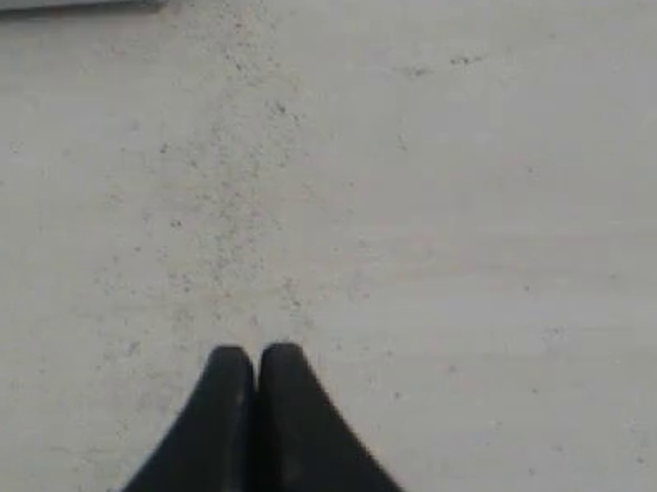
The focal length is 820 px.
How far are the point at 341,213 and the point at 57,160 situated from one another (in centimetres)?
8.8

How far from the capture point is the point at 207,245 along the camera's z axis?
8.96 inches

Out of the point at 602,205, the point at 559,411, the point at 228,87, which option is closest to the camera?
the point at 559,411

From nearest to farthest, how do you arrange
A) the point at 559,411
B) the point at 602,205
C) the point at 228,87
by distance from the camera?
the point at 559,411 → the point at 602,205 → the point at 228,87

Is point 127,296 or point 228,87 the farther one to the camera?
point 228,87

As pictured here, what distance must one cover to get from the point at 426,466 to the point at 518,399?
0.092 feet

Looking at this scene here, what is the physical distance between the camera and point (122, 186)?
0.778 feet

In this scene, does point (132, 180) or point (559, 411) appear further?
point (132, 180)

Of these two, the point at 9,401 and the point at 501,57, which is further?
the point at 501,57

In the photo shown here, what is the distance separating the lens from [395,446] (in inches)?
7.95

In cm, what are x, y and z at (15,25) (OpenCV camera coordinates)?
(-10.6, -7.5, 26.8)

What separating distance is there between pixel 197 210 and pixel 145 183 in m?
0.019

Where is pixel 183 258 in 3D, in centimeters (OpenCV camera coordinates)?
(-4.0, 0.4, 22.6)

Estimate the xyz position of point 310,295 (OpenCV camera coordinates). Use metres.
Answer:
(-0.005, 0.013, 0.220)

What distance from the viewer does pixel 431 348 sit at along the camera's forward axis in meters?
0.213

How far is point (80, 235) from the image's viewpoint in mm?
230

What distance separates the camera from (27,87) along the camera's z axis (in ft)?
0.837

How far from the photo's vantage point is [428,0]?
0.881 ft

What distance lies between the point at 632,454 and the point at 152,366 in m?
0.117

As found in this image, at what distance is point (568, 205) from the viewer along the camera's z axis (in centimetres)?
23.2

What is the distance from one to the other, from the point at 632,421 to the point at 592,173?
6.9 cm

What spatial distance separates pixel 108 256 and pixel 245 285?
40 mm

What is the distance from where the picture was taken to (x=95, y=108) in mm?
251
